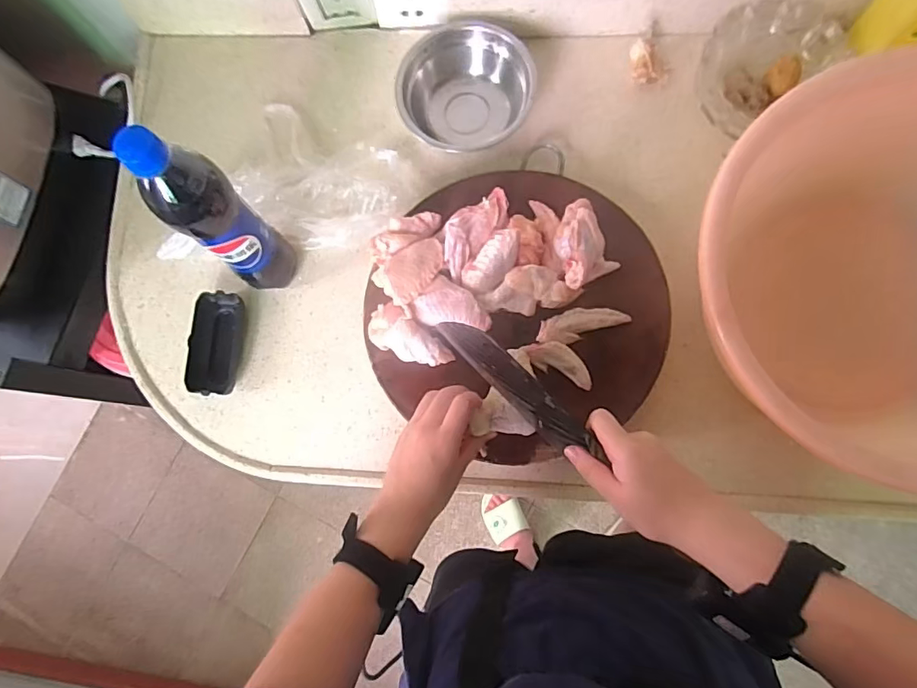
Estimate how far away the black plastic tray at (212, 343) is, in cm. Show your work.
Edge pixels: (222, 291), (205, 396)
Real size ≈ 11.7 cm
Apparent size = √((222 − 205)² + (396 − 291)²) = 106 px
Focal length ≈ 510 px
Depth = focal length × real size ÷ apparent size = 510 × 11.7 ÷ 106 = 56.3 cm
